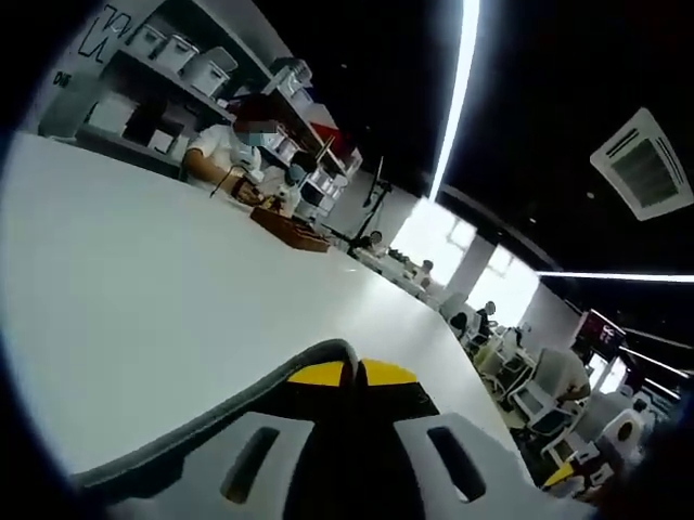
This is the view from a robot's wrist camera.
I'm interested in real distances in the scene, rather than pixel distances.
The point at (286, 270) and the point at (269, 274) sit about 8.6 centimeters from each other.
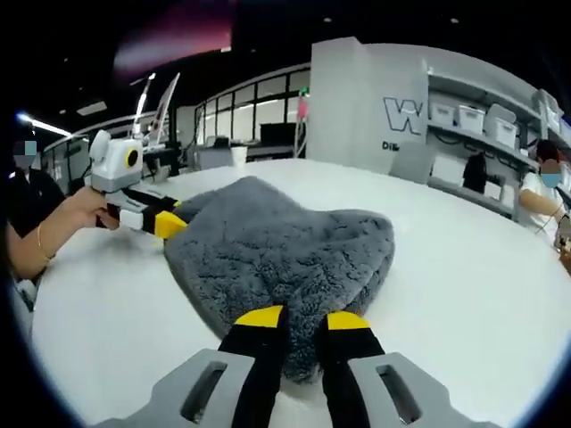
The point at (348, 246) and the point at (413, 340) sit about 9.8 centimeters from each other.
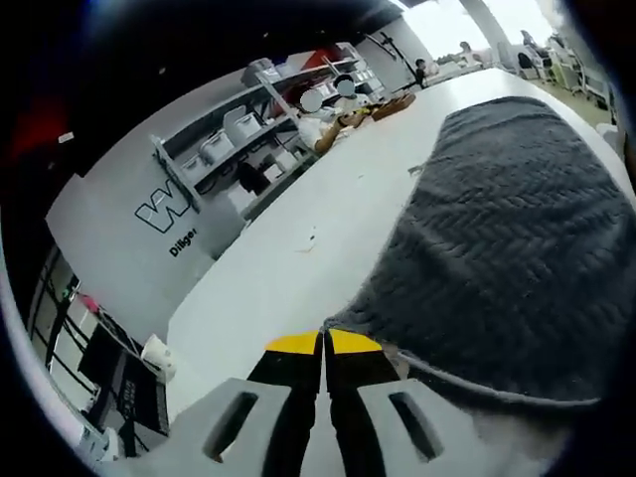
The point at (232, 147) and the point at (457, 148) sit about 203.0 centimeters from each other.
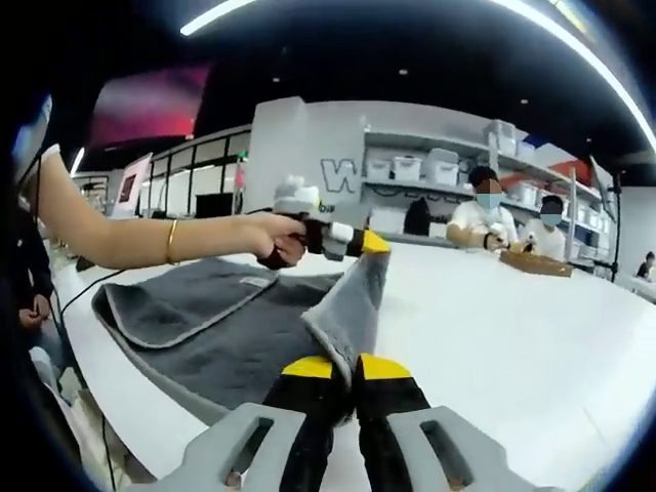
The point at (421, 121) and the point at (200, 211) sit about 393.3 centimeters from each other.
